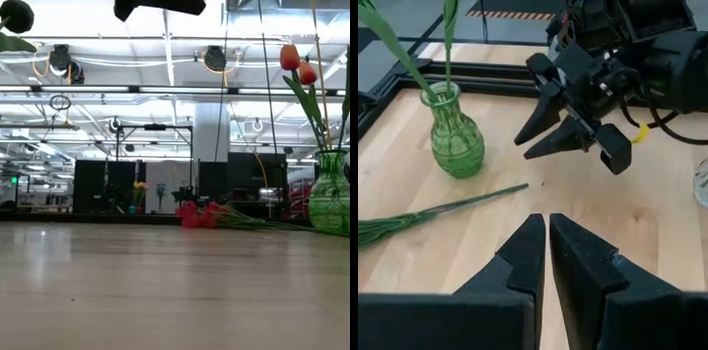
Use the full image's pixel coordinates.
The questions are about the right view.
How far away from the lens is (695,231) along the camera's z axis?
1.273 feet

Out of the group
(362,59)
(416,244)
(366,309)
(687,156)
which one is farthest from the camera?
(362,59)

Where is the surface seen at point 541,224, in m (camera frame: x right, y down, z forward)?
(0.002, 0.015, 0.097)

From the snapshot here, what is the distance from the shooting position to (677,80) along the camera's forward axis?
316 millimetres

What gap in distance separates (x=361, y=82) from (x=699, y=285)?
101.77 inches

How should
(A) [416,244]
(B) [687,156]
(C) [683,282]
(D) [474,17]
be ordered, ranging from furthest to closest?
(D) [474,17] → (B) [687,156] → (A) [416,244] → (C) [683,282]

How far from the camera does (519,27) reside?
2.638 m

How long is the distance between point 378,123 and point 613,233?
451 mm

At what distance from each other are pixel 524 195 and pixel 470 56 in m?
0.397

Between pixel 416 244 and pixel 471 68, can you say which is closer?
pixel 416 244

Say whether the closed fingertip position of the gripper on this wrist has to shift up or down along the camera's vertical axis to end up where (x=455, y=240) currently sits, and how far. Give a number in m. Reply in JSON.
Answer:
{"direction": "down", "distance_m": 0.063}

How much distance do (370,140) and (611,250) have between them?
549 mm

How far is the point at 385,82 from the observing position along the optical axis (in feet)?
2.004

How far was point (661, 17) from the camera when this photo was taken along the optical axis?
1.172 feet

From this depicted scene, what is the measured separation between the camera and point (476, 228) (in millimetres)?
407

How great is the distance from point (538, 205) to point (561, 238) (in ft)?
1.114

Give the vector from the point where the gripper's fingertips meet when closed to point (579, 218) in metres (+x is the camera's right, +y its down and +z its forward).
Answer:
(0.056, 0.036, 0.299)

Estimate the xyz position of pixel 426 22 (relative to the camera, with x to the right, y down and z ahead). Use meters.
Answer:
(-0.992, -1.424, 2.876)

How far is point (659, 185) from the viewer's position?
0.436 metres

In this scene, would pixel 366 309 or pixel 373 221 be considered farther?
pixel 373 221

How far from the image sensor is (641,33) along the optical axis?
350mm

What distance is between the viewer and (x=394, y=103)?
59.7cm

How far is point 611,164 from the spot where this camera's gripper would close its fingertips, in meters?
0.262

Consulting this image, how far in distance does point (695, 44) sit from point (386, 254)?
0.415m

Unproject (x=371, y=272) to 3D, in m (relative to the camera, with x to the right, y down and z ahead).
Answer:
(-0.198, 0.119, 0.371)

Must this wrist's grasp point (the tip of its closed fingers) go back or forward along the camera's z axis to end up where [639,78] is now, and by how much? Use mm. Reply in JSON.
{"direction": "forward", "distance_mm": 242}
